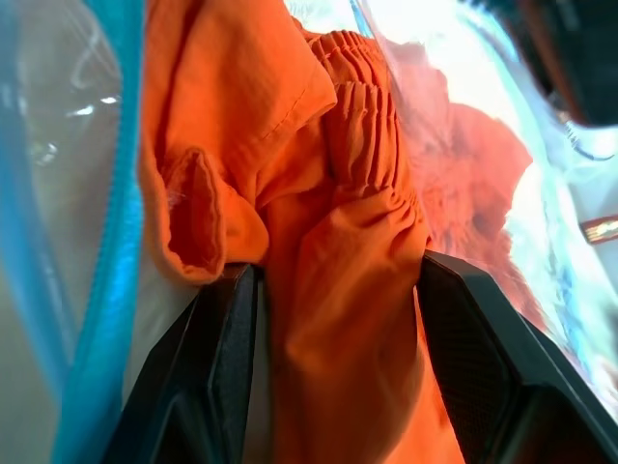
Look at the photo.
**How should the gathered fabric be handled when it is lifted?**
Grip a thick fold securely and lift slowly.

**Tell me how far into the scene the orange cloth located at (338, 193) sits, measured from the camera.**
About 3.8 inches

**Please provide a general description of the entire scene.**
Bright orange fabric with an elasticated, gathered section lies between two black gripper fingers. Clear plastic with a blue edge runs along the left side, and more orange material appears through a translucent layer on the right. A dark object is partly visible in the upper right corner.

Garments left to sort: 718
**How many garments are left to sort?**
718 garments

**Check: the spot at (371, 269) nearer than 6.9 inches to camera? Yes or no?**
Yes

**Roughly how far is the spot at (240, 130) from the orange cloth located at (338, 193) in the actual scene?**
About 1.1 inches

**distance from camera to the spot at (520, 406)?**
About 2.4 inches

